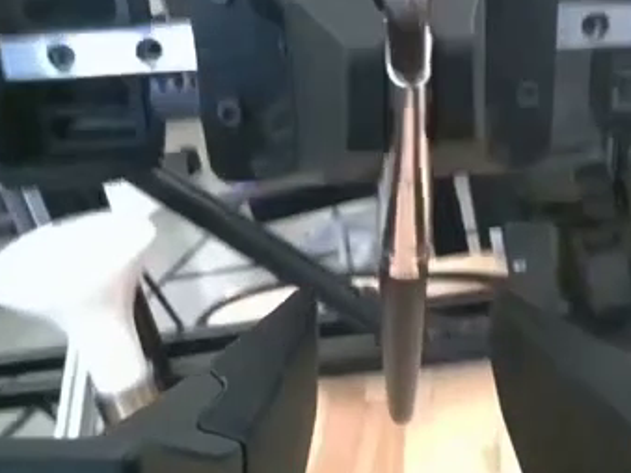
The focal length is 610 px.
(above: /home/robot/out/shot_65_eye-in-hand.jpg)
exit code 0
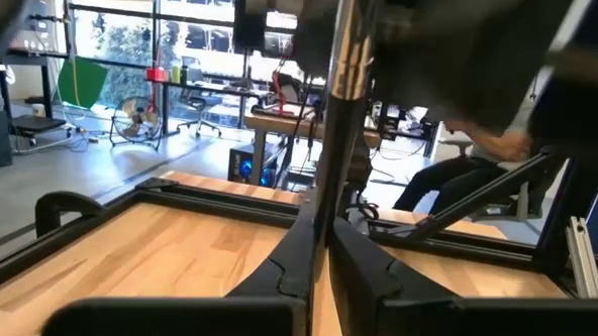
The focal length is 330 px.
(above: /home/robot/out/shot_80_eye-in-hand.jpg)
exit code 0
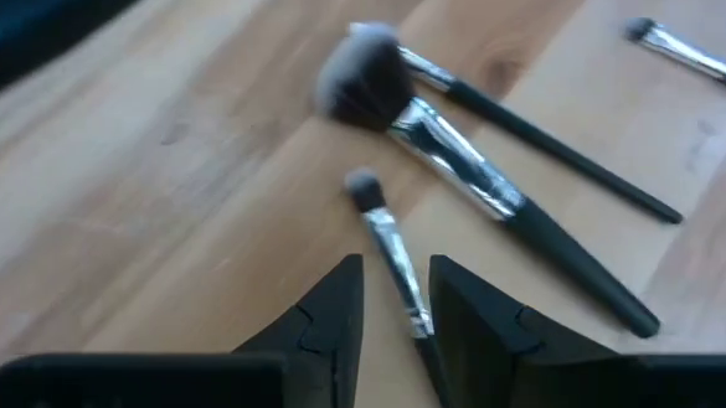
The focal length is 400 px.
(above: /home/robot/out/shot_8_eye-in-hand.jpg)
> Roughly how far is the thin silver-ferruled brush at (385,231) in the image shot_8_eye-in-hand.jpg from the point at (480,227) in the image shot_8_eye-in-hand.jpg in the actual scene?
~3cm
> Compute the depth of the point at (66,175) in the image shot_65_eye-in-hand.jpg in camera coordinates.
~16cm
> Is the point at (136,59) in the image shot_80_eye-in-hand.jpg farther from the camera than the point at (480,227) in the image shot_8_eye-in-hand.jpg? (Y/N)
Y
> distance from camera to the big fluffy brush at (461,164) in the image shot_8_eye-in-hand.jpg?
~13cm
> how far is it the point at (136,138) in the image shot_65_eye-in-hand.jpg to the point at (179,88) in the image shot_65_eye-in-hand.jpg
~2cm
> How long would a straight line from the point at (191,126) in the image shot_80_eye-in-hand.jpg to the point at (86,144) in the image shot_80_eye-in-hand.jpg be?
~126cm
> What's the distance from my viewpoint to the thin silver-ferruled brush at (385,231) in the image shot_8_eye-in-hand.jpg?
~13cm
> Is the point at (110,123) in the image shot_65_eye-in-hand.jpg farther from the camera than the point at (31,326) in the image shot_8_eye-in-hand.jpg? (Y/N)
Y
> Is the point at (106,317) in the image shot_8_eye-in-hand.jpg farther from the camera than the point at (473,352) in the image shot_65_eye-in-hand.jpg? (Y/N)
N
